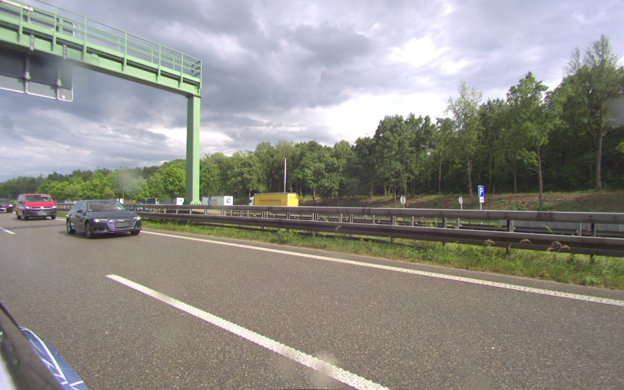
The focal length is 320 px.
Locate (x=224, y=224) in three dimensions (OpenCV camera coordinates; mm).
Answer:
(-3339, 1185, 13045)

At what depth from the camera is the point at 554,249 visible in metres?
5.84

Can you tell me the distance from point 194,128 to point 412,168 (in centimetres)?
4696

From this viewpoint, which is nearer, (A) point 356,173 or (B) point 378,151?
(B) point 378,151

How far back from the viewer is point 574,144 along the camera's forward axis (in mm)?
47458

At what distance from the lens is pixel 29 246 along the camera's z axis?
10689mm

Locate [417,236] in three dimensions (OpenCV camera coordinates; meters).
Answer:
(2.64, 0.98, 7.73)

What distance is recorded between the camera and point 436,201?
174ft

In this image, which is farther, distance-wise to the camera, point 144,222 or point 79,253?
point 144,222

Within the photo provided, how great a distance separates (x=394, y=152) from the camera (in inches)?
2104

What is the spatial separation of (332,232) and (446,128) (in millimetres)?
41400

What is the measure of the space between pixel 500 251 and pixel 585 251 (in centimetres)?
153

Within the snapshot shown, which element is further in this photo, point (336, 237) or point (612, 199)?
point (612, 199)

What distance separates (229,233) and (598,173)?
52.8 meters

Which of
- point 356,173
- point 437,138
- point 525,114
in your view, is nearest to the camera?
point 525,114

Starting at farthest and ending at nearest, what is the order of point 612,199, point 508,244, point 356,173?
point 356,173 → point 612,199 → point 508,244

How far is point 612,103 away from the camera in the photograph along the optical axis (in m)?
42.8

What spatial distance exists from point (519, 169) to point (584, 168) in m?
9.92

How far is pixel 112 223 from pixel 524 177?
173 feet

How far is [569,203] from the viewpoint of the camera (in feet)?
114

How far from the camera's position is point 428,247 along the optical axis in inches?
308

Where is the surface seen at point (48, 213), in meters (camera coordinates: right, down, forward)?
(-19.61, 1.42, 24.54)

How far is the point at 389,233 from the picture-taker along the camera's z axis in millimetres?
8190
